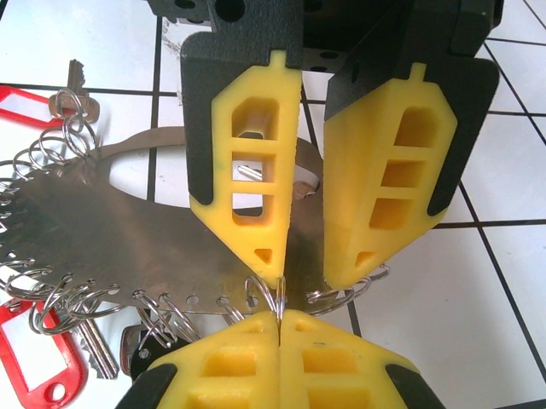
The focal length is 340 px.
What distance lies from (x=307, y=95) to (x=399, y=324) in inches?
6.37

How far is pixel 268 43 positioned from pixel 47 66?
201mm

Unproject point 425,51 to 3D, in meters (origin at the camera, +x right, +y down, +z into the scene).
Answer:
(0.034, -0.034, 0.073)

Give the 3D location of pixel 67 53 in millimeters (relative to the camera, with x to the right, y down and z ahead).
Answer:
(-133, -100, 216)

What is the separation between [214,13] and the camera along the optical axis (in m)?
0.070

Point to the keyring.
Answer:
(128, 229)

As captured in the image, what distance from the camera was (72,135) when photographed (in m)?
0.186

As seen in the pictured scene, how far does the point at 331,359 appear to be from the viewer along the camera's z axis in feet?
0.233

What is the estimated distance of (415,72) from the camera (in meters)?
0.075

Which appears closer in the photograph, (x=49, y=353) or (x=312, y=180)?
(x=49, y=353)

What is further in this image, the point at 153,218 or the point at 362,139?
the point at 153,218

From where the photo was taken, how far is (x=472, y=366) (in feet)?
0.558

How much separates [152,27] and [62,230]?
0.169m

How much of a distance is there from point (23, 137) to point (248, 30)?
171mm

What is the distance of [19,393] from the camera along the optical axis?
0.128 meters

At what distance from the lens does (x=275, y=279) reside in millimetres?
98

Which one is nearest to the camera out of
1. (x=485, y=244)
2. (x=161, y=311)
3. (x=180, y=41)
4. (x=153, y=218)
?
(x=161, y=311)

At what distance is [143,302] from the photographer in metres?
0.134
